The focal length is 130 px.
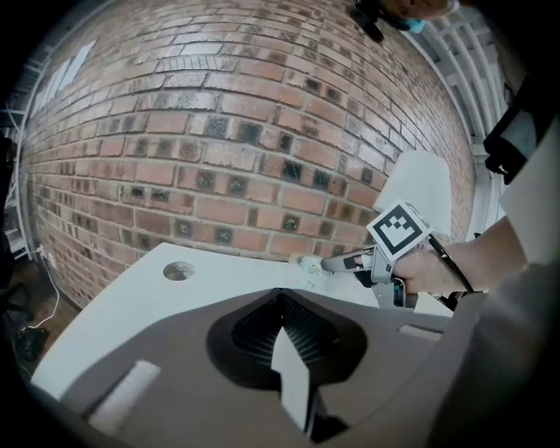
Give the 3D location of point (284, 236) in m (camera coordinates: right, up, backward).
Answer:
(0.014, -0.033, -0.323)

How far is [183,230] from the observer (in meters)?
0.271

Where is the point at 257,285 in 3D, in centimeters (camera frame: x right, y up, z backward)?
(-4.0, -11.7, -23.3)

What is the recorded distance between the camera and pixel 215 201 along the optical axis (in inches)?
10.66

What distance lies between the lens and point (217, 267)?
250 millimetres

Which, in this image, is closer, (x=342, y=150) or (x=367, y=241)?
(x=342, y=150)

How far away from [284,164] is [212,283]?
0.279 m

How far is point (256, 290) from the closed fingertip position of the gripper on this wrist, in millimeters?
139

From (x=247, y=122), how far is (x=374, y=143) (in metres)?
0.354

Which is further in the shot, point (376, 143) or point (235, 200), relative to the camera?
point (376, 143)

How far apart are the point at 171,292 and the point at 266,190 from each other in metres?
0.261

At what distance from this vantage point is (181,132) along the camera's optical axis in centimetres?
21.5

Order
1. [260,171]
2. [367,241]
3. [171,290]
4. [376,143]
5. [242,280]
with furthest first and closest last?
[367,241] → [376,143] → [260,171] → [242,280] → [171,290]

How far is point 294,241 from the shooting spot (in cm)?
33.2

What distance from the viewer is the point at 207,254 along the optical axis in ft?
0.927

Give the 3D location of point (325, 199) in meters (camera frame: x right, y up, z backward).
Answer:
(0.115, 0.059, -0.318)

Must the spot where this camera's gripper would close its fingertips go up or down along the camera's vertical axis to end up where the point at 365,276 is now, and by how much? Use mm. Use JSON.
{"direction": "down", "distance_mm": 41}

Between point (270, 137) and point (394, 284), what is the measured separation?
0.351 meters

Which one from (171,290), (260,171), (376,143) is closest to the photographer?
(171,290)

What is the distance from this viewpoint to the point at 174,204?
25.2 cm

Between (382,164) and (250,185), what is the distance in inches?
15.63

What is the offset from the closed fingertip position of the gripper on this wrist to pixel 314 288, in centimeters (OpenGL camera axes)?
(5.5, -6.3, -10.8)

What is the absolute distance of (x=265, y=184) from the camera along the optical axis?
0.283 m

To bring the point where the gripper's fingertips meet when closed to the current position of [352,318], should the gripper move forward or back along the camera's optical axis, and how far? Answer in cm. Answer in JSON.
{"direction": "back", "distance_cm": 5.3}

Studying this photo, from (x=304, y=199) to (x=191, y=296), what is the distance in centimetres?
29.6

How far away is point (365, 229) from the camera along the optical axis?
37.0 centimetres

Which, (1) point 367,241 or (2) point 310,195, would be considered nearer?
(2) point 310,195
